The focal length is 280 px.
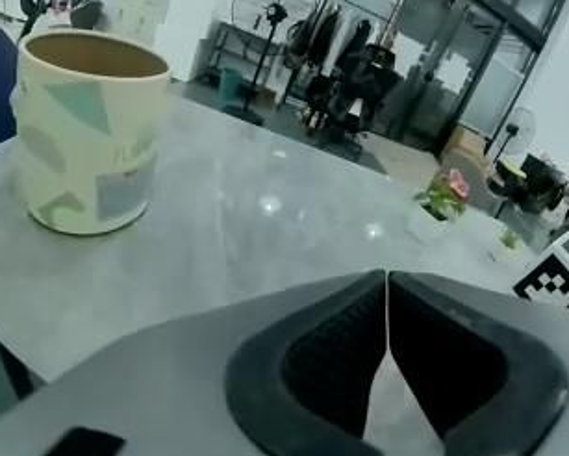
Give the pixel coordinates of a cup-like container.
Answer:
(93,130)

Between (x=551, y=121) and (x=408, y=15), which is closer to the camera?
(x=408, y=15)

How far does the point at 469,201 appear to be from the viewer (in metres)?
1.41

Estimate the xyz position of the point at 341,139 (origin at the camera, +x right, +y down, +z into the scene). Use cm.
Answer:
(61.4, -97.1, 300.0)

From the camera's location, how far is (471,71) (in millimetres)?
3073

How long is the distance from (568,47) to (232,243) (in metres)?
5.49

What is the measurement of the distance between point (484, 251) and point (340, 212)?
0.39 metres

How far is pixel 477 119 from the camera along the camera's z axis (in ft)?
11.63

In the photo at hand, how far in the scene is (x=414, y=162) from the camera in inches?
133.18

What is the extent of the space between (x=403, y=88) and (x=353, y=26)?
1249 millimetres

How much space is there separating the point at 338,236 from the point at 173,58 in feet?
10.47

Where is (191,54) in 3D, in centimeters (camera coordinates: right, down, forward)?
(-111.0, -174.4, 271.7)

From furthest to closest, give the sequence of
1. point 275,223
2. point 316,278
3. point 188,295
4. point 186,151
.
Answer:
point 186,151 > point 275,223 > point 316,278 > point 188,295

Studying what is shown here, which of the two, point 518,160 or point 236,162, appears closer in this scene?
point 236,162

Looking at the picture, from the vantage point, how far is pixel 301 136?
9.293 feet

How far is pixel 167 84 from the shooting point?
1.005ft

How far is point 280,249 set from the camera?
1.431 feet

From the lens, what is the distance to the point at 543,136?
127.33 inches
